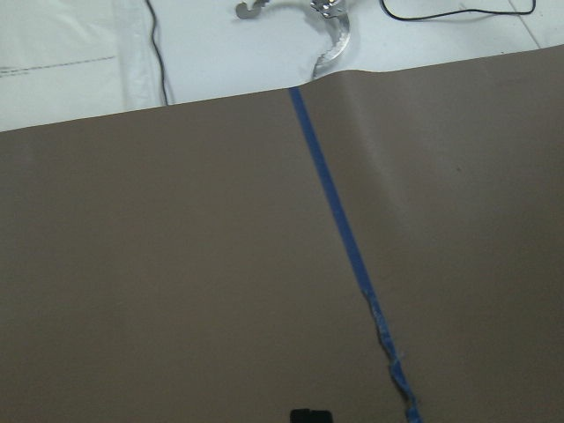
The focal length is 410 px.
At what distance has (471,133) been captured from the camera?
15.07 inches

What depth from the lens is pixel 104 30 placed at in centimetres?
52.2

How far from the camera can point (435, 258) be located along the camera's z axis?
331 millimetres

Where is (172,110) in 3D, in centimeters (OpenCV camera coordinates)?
(-9.7, -9.1, 36.2)

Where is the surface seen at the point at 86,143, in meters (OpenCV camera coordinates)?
(-0.163, -0.059, 0.342)

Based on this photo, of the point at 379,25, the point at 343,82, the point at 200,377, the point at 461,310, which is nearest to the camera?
the point at 200,377

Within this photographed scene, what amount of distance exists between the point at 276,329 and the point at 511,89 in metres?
0.331

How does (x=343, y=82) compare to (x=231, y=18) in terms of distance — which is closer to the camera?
(x=343, y=82)

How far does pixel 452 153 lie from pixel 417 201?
0.063 meters

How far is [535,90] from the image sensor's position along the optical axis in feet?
1.345

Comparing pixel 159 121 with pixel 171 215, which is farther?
pixel 159 121

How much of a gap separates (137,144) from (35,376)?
7.38 inches

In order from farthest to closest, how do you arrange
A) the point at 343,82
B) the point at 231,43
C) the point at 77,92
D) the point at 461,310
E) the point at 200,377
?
1. the point at 231,43
2. the point at 77,92
3. the point at 343,82
4. the point at 461,310
5. the point at 200,377

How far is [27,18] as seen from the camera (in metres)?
0.517

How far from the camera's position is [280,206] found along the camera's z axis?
0.337 meters

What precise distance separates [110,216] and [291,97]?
0.189 metres

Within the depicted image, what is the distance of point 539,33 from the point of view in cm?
59.3

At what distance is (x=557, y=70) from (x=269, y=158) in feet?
1.052

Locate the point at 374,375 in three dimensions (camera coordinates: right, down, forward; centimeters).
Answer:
(6.5, 11.5, 29.2)

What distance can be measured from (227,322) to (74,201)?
15.5 centimetres

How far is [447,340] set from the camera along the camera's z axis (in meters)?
0.306

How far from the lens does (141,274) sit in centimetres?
30.4

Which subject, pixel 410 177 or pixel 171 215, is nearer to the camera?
pixel 171 215
